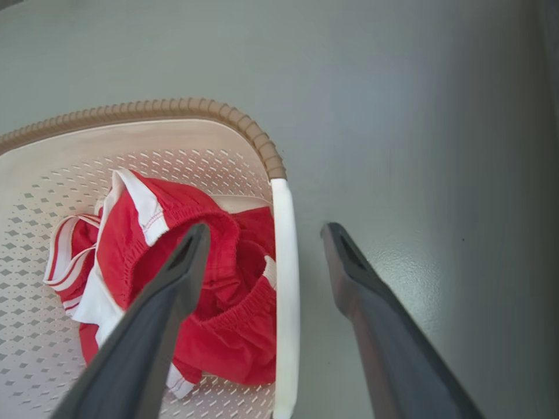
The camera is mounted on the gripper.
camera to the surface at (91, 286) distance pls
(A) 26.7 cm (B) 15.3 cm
A
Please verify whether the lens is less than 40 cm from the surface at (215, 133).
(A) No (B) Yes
B
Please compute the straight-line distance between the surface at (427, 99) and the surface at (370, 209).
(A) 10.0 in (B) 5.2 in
B
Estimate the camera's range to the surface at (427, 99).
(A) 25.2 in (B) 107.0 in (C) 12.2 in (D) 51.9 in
C
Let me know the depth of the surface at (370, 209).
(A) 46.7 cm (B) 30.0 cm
B
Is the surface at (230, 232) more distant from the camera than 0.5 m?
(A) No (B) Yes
A
